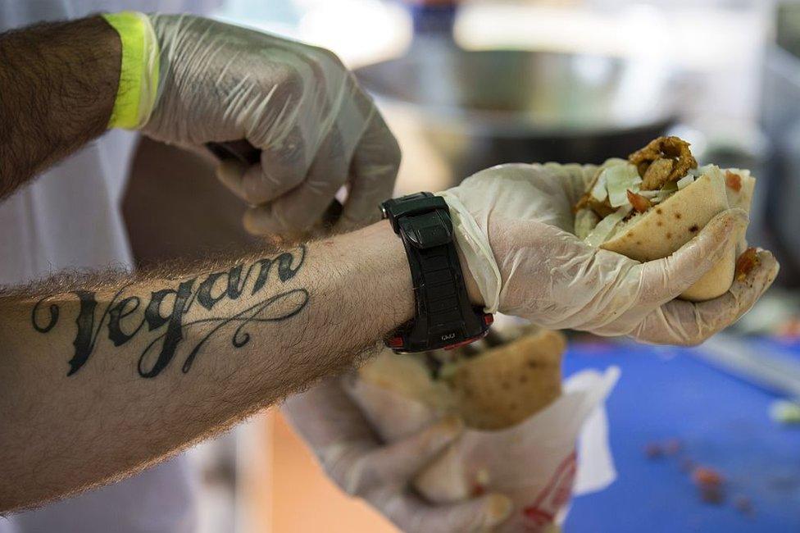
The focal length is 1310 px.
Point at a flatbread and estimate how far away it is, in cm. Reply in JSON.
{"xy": [482, 380], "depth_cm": 85.3}
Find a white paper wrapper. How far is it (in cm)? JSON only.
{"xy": [511, 450], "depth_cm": 85.3}
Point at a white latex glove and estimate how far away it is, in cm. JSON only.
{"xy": [584, 270], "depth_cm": 69.5}
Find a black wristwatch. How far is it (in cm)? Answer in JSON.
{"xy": [433, 278], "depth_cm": 69.3}
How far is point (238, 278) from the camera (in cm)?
69.3
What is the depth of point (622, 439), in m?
1.03
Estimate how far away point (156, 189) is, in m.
1.01
